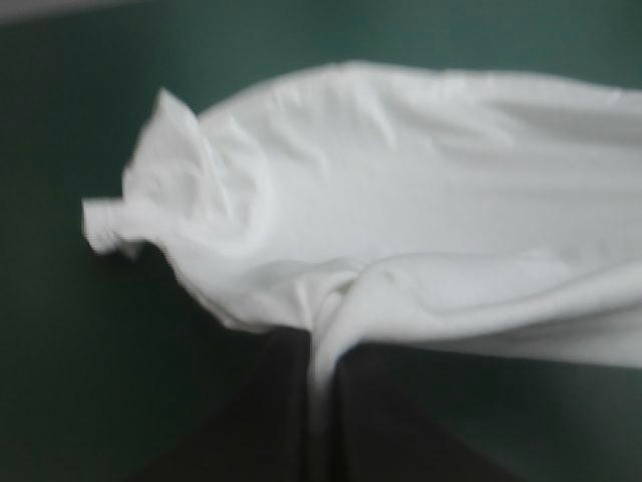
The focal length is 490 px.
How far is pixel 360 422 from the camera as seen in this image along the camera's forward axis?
73 mm

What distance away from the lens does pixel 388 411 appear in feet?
0.249

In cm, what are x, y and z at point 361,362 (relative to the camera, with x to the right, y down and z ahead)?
(0.8, 2.7, 9.2)

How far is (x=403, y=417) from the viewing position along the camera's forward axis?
0.074 metres

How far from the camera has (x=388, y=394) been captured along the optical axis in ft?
0.267

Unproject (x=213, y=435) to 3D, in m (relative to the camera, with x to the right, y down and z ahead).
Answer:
(-0.014, 0.030, 0.070)

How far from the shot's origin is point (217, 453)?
0.210ft

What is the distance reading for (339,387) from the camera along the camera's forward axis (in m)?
0.085

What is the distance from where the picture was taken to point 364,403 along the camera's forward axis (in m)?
0.078

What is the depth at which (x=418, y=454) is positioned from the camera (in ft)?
0.210

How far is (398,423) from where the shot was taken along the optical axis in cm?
7.3
